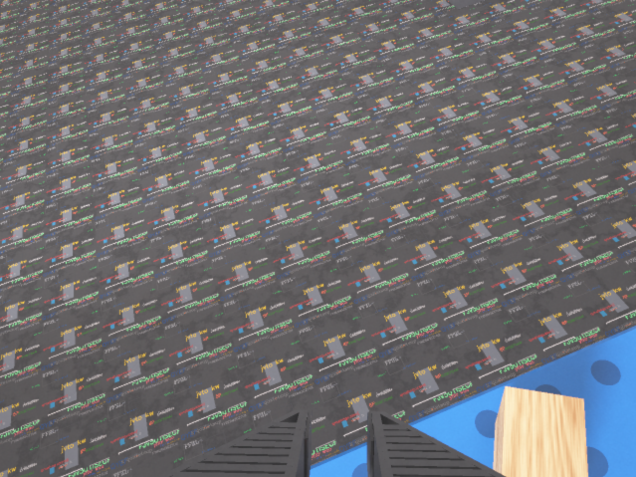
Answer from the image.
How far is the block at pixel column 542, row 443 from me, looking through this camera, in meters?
0.184 m
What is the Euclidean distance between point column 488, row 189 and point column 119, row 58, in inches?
64.8 in
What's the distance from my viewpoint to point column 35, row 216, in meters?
1.642 m
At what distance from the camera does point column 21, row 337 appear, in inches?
53.4 in
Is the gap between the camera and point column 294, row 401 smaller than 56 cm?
no
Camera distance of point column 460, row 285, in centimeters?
122.6 cm
